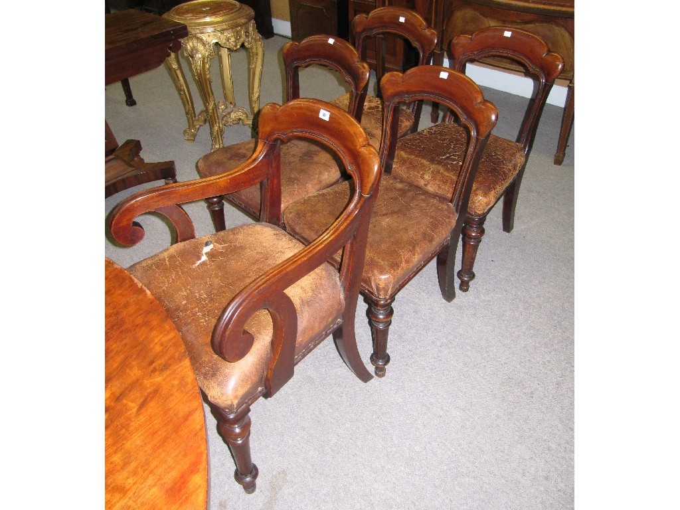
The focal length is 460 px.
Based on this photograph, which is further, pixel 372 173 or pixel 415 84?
pixel 415 84

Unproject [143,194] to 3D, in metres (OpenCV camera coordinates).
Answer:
(-0.45, -0.14, 1.07)

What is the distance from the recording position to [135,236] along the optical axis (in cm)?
108

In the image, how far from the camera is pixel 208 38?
241cm

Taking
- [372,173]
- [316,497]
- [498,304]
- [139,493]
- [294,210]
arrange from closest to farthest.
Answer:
[139,493] → [372,173] → [316,497] → [294,210] → [498,304]

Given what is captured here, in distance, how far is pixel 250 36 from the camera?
2.58m

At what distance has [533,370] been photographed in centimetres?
160

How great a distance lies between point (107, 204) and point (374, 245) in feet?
5.79

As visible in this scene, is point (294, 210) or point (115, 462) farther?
point (294, 210)

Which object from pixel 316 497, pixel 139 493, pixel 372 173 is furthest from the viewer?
pixel 316 497

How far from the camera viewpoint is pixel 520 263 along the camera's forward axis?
6.62ft

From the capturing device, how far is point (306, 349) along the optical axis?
3.92ft

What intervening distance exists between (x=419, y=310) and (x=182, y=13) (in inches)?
77.2

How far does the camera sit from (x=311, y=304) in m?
1.15

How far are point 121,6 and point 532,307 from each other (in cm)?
587

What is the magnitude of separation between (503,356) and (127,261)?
1.61 metres

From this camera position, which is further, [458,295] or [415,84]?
[458,295]

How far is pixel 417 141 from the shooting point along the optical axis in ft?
6.12

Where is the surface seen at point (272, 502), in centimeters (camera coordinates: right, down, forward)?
(-19, 69, 129)

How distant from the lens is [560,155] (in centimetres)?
262

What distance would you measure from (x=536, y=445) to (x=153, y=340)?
3.88 feet

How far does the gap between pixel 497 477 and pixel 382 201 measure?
2.93 ft

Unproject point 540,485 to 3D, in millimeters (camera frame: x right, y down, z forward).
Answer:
(563, 649, 1301)
